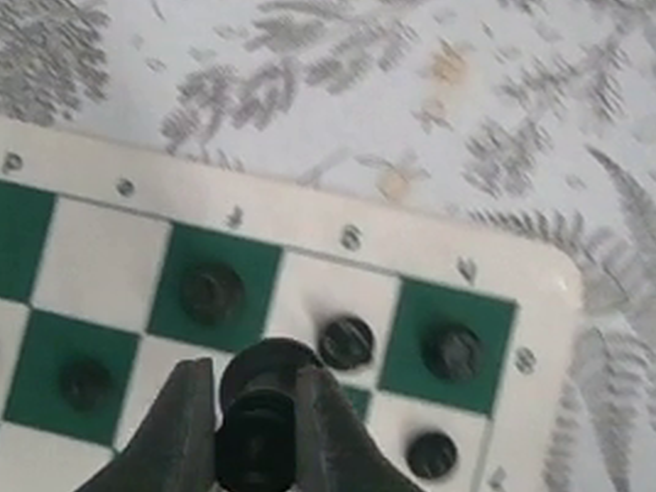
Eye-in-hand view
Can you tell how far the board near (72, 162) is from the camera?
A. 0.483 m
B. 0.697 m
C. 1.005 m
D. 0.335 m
D
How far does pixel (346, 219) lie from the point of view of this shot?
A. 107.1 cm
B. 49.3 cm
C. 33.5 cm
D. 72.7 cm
C
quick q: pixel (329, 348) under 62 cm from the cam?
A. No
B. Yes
B
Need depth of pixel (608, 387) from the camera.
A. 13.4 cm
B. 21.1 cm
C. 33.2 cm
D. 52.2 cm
C
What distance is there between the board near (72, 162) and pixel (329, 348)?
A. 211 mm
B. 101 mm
B
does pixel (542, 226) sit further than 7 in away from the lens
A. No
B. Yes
B
